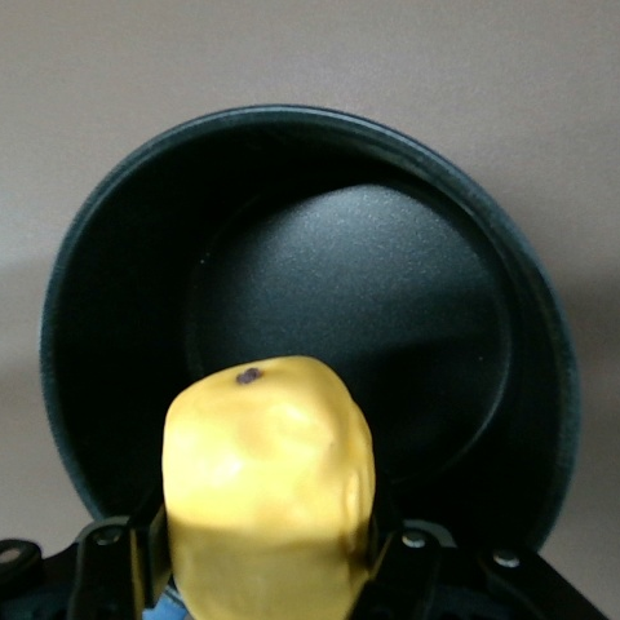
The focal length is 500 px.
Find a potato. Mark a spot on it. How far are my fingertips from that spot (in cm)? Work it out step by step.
Where the fingertips would meet: pixel (277, 494), depth ≈ 16.4 cm
Potato: pixel (266, 491), depth ≈ 11.6 cm
Forward = object depth - fingertip depth = 11.6 - 16.4 = -4.8 cm
Right of the fingertips ≈ 0.1 cm
Down from the fingertips ≈ -1.8 cm
Distance = √(forward² + right² + down²) = √((-4.8)² + 0.1² + (-1.8)²) = 5.1 cm
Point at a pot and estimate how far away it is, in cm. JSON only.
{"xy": [320, 291], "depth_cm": 22.7}
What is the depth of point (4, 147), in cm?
27.5
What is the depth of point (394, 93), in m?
0.208
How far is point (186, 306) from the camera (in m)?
0.237
